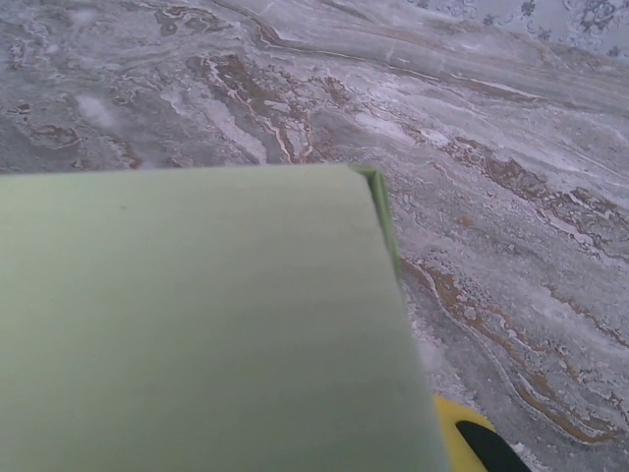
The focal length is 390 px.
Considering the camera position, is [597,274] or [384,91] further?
[384,91]

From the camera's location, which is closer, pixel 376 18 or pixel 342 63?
pixel 342 63

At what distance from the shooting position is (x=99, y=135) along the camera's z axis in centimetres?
19.0

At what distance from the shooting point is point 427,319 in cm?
14.9

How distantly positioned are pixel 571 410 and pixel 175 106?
8.97 inches

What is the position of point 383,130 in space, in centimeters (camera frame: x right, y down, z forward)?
(3.9, -6.2, 22.2)

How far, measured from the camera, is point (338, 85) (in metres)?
0.247

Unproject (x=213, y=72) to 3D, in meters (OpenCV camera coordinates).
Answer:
(-0.063, -0.102, 0.237)

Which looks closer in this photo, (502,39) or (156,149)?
(156,149)

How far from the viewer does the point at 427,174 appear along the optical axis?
0.203 meters

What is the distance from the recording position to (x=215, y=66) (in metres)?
0.242

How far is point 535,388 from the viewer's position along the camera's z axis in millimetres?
137

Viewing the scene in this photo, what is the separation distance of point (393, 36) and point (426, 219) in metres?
0.192

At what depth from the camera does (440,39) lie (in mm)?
310

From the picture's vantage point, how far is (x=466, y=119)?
0.791ft

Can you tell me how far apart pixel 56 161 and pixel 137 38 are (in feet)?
0.401

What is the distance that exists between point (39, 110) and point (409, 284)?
0.203m
